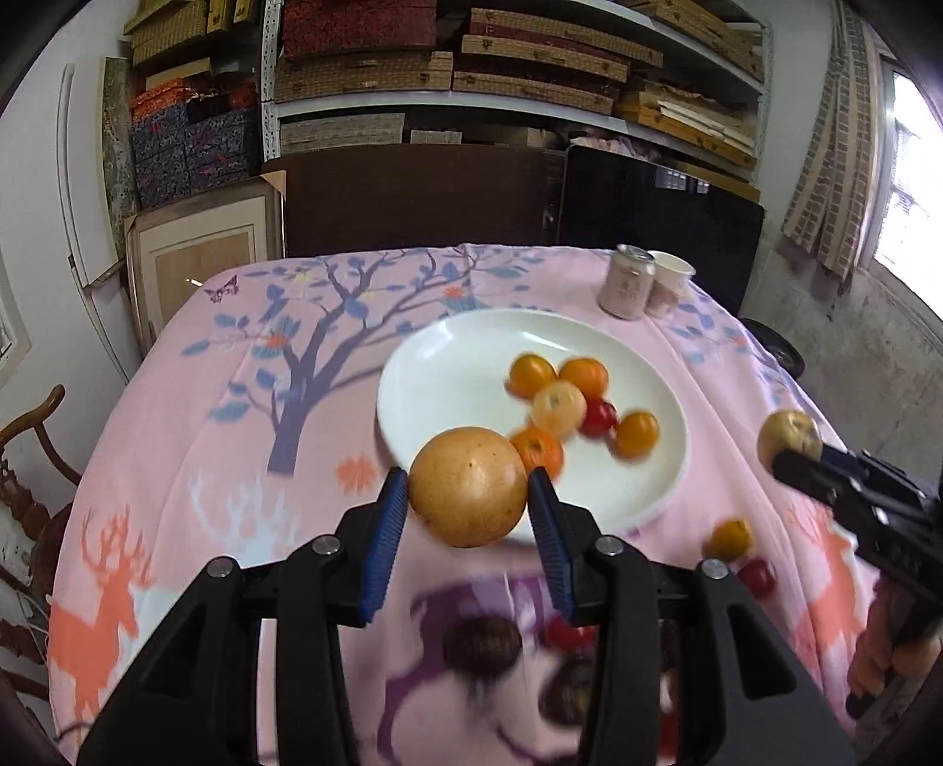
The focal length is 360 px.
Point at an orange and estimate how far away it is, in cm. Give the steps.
Pixel: (587, 373)
Edge pixels: (567, 360), (606, 390)
Size in pixels = √((606 - 567)² + (390 - 360)²) = 49 px
Real size ≈ 4.1 cm
Distance = focal length · real size / size in pixels = 360 · 4.1 / 49 = 30.1 cm
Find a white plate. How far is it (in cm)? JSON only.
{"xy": [443, 381], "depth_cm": 31.9}
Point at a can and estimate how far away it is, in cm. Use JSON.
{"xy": [626, 288], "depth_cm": 42.9}
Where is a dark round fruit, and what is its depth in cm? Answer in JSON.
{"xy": [479, 647], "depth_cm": 15.6}
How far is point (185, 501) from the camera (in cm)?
20.3
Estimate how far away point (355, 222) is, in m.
0.987
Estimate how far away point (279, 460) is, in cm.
25.4
